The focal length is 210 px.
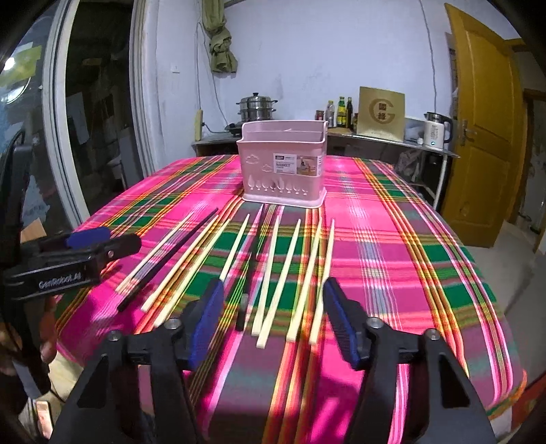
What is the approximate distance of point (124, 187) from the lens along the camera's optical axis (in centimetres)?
194.4

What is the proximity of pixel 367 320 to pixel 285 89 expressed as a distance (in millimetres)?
1776

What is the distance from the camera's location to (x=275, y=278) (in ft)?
0.704

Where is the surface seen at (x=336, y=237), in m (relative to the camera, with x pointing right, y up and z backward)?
(0.086, -0.010, -0.269)

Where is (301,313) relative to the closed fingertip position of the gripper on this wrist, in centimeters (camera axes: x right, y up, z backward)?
(2.5, -3.8, -4.5)

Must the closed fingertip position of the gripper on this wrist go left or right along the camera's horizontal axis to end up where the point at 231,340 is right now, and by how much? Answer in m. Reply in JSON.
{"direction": "left", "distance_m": 0.034}

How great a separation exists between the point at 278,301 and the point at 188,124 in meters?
1.459

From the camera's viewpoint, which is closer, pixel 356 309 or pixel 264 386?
pixel 356 309

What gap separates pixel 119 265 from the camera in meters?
0.235

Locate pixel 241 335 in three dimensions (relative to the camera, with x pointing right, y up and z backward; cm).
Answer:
(-2.5, -8.9, -15.9)

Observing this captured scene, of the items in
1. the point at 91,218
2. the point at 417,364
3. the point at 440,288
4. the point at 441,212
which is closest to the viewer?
the point at 417,364

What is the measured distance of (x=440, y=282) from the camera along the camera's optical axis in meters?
0.180

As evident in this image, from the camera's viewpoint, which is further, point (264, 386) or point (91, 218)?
point (91, 218)

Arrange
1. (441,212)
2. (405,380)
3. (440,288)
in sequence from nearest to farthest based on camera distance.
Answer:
(405,380) < (440,288) < (441,212)

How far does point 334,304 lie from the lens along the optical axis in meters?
0.093

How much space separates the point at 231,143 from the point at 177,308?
1.471 m

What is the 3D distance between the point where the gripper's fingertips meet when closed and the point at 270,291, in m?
0.074

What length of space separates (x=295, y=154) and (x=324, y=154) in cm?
5.4

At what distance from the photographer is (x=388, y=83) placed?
3.730 ft

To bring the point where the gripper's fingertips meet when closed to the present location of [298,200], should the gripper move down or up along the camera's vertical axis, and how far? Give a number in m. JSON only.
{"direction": "up", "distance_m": 0.084}

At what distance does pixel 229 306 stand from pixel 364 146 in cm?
157.9

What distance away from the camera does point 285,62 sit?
128.8 cm

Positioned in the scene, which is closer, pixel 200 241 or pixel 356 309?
pixel 356 309

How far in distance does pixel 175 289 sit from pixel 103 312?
98 mm

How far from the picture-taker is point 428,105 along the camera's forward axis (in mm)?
1098

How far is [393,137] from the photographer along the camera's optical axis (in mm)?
1012

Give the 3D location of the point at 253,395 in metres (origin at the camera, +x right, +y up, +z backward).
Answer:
(-0.013, -0.117, -0.114)
